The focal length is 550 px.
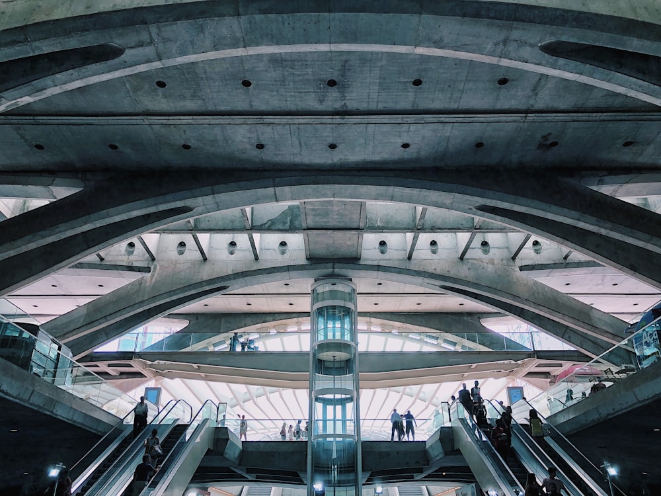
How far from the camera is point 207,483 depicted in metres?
20.7

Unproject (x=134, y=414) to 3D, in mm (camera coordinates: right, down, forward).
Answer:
(-6111, 5183, 17141)

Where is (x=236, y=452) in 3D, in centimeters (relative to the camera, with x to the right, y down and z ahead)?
(-369, 802, 2156)

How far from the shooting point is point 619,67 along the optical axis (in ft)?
34.0

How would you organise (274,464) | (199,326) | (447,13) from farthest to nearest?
(199,326), (274,464), (447,13)

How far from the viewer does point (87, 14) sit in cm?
928

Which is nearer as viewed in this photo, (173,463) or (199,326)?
(173,463)

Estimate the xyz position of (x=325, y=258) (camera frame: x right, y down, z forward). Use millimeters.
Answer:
(-231, 508, 25594)

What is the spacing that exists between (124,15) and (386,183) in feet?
29.1

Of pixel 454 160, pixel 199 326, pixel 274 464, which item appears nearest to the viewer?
pixel 454 160

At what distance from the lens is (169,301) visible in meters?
27.7

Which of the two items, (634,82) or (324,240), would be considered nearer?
(634,82)

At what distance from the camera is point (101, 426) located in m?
18.3

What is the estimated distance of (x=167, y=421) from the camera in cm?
1750

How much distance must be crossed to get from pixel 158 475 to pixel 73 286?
18.9 meters

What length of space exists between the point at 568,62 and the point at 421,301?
24.1 m

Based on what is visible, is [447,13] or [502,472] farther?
[502,472]

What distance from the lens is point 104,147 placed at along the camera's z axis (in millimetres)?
15281

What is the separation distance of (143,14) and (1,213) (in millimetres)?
17382

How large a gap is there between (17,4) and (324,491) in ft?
57.5

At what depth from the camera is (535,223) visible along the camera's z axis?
56.7ft

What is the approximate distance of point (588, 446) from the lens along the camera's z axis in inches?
771

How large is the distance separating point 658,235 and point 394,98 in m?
8.15
